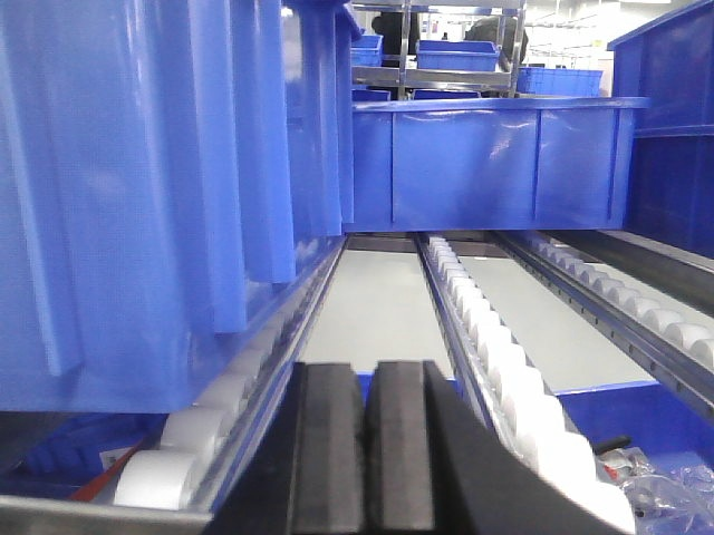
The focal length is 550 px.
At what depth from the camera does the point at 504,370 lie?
0.326m

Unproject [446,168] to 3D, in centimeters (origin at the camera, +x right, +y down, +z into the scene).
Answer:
(11.9, -11.4, 75.9)

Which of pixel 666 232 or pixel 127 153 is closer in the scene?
pixel 127 153

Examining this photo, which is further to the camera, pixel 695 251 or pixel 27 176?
pixel 695 251

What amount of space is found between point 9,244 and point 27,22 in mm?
71

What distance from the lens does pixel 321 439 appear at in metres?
0.084

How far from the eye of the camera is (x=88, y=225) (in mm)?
191

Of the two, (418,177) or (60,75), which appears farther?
(418,177)

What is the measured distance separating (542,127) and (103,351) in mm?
664

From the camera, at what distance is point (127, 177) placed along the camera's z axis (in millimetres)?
186

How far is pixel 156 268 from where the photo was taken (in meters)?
0.193

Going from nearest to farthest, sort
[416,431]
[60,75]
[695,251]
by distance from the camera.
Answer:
1. [416,431]
2. [60,75]
3. [695,251]

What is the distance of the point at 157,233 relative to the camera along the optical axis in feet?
0.630

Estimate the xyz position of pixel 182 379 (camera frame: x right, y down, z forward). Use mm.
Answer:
(-67, 48, 209)

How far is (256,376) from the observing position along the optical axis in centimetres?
31.5

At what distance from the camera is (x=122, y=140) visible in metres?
0.183

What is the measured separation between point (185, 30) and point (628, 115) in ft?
2.234

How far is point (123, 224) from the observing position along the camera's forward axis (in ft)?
0.623

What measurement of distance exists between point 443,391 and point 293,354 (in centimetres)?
31.2

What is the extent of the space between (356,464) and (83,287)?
0.503 ft

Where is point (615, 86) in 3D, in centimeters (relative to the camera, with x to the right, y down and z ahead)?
(39.6, -25.8, 86.9)

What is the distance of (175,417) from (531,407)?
0.574 feet

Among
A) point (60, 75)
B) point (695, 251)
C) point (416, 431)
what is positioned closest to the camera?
point (416, 431)
